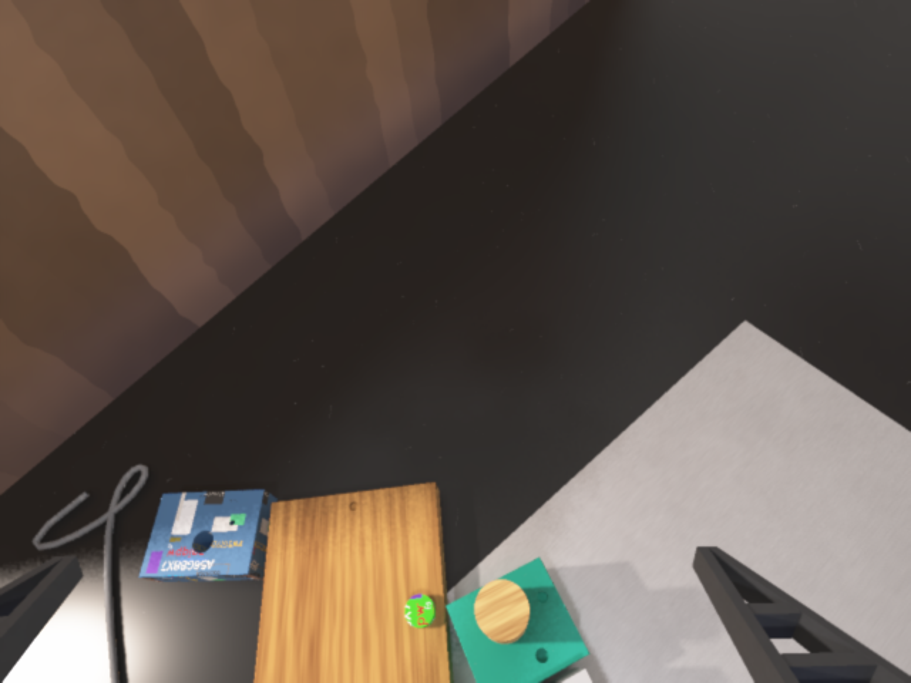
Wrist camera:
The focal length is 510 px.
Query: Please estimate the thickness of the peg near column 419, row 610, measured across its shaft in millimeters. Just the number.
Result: 21
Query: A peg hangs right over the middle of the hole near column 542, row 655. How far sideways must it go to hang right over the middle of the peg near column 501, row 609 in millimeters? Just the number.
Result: 31
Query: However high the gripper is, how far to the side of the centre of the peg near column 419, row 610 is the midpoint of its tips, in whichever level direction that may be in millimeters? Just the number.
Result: 46
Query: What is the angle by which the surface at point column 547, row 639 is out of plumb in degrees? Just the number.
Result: 90
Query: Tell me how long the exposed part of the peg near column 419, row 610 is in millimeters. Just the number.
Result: 9
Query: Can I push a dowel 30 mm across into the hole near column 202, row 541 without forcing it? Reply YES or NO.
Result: NO
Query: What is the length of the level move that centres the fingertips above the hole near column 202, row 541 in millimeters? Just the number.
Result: 226
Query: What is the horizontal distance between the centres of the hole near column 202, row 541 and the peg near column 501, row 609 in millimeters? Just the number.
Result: 237
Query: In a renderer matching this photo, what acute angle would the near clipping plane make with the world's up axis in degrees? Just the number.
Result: 57
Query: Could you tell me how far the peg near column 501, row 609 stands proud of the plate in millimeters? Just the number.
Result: 47
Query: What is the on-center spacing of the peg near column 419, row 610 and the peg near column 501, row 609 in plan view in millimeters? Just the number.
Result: 58
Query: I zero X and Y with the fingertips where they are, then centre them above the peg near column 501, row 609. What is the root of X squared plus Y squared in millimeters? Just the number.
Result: 18
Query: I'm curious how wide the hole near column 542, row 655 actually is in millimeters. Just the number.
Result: 8
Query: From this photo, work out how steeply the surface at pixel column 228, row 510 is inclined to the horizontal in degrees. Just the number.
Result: 0
